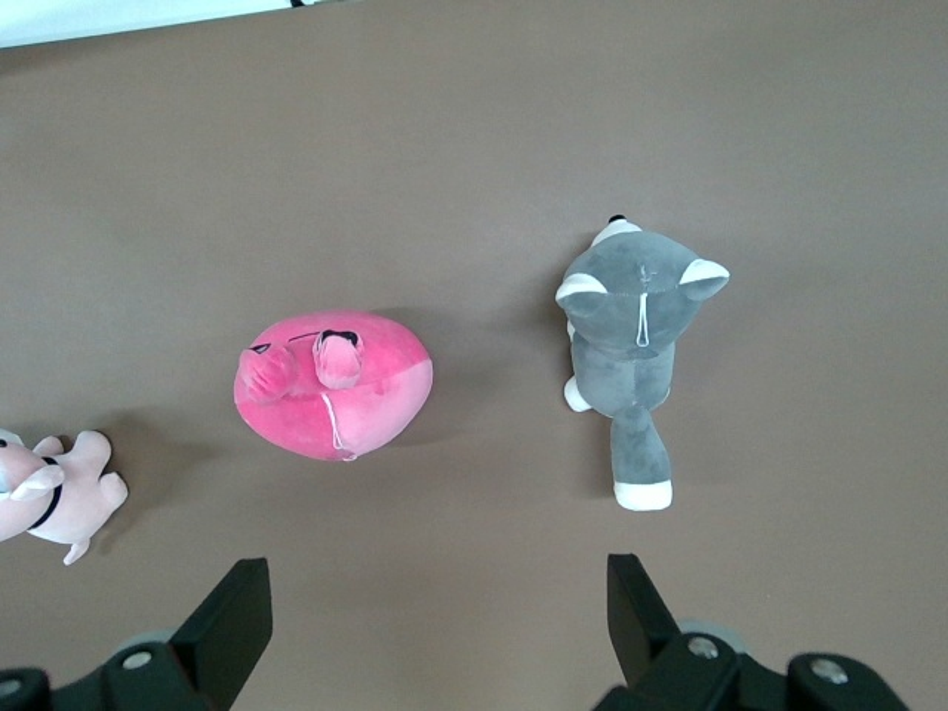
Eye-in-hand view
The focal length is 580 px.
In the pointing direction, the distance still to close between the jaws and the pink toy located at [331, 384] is 0.296 m.
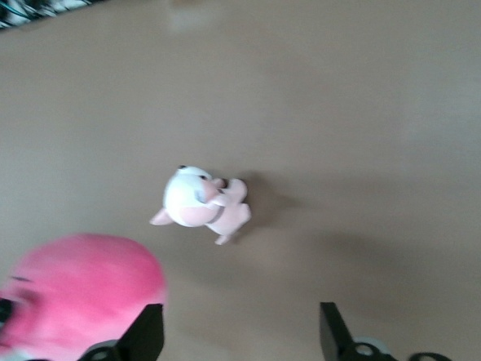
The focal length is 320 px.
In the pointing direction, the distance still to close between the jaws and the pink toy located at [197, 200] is 0.396 m.
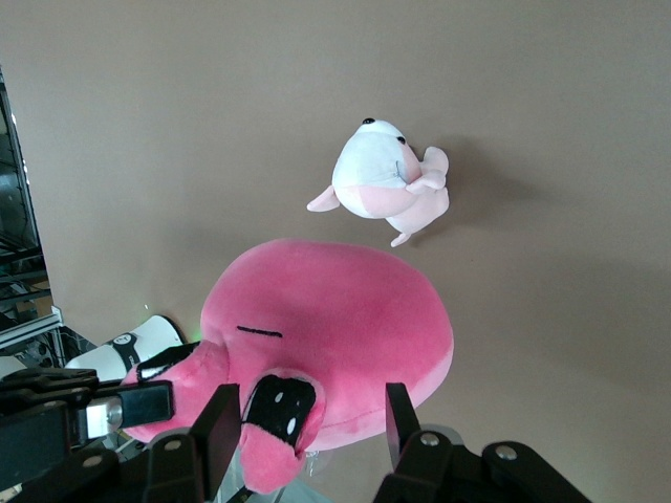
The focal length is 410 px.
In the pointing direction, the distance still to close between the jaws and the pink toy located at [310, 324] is 0.063 m.
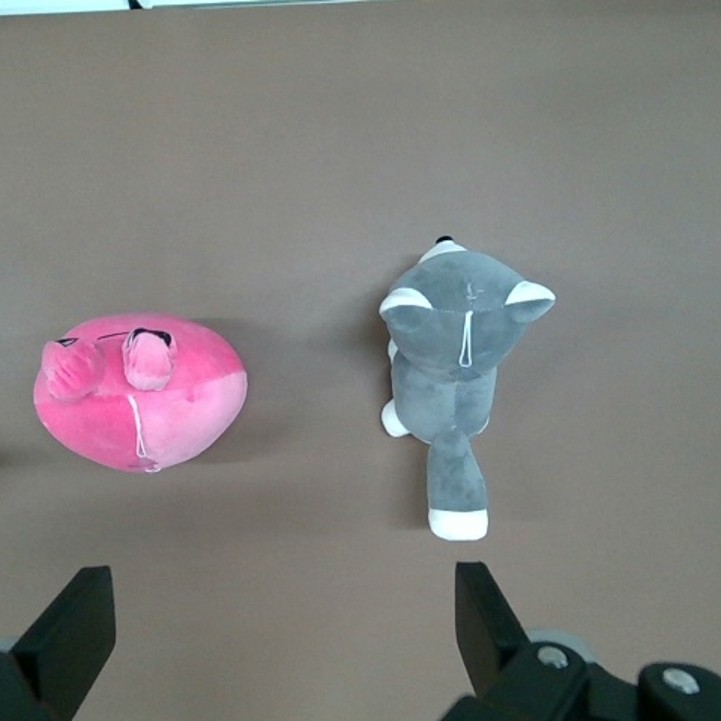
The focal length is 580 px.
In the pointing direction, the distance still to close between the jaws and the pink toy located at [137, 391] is 0.306 m.
